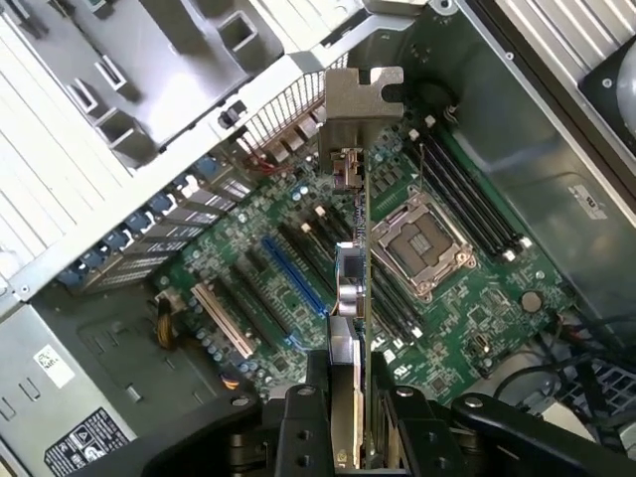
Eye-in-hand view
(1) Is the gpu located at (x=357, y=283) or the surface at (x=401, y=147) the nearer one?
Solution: gpu located at (x=357, y=283)
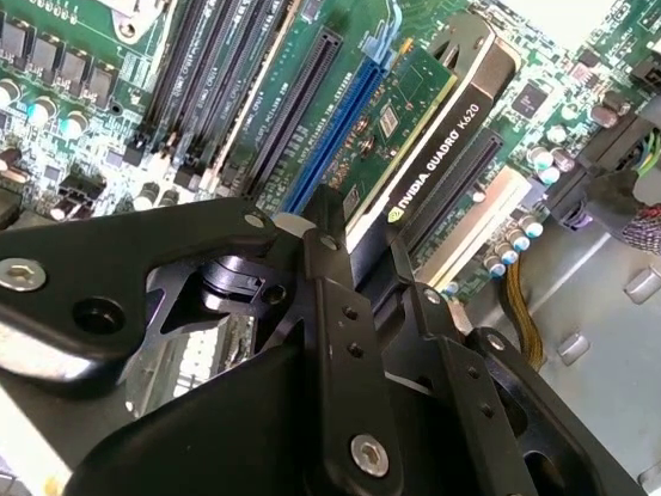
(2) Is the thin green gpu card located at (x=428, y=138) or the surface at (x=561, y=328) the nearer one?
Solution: thin green gpu card located at (x=428, y=138)
